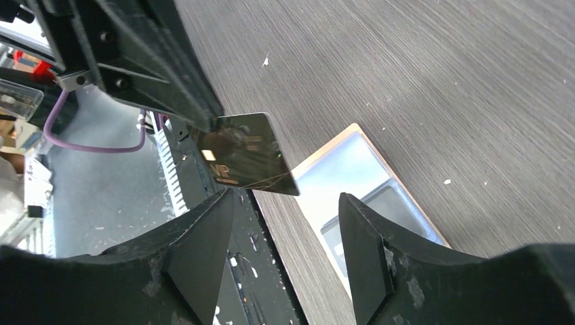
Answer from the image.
<question>distance from camera to point (456, 214) (centimetres)? Round it. Just the number.</question>
<answer>26</answer>
<question>Find the depth of point (432, 119). (in centimetres) Round it. Just the number.</question>
<answer>28</answer>
<question>Depth of point (193, 18) from the viewer (centimetres)? Round it. Just the number.</question>
<answer>52</answer>
